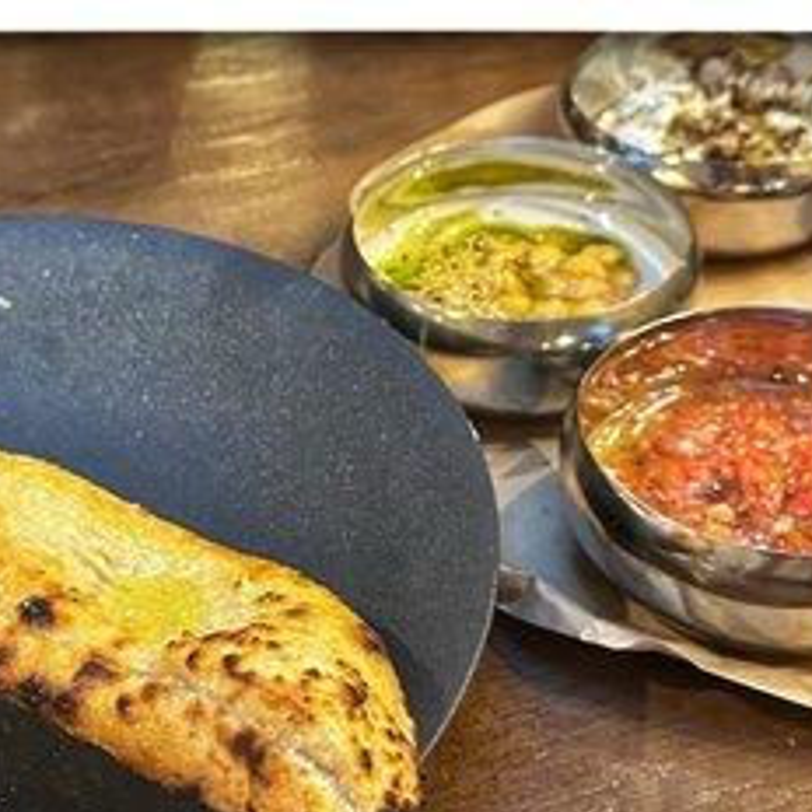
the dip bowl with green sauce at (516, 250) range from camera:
72.9 centimeters
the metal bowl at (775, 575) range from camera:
59.8 centimeters
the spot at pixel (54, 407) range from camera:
66.1 centimeters
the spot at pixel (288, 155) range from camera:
78.2 centimeters
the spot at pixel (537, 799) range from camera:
59.2 centimeters
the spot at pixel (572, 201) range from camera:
74.6 centimeters
